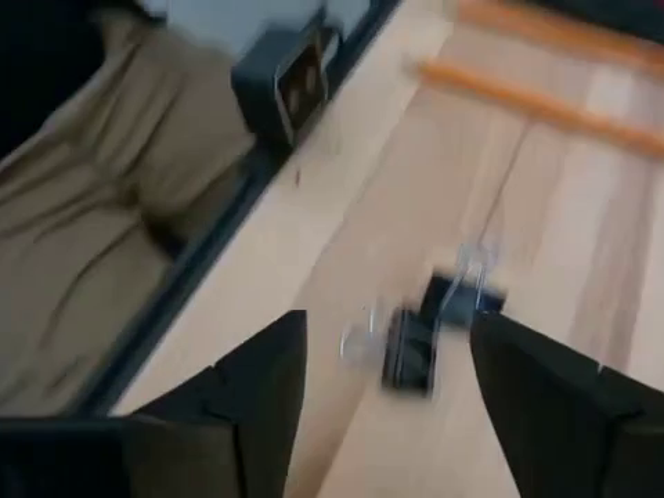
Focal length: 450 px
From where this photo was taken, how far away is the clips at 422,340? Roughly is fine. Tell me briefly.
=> Roughly 7 in.
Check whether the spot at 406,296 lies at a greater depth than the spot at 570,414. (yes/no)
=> yes
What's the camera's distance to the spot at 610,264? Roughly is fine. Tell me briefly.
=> Approximately 8 in.
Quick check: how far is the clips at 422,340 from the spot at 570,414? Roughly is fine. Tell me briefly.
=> Around 5 in.
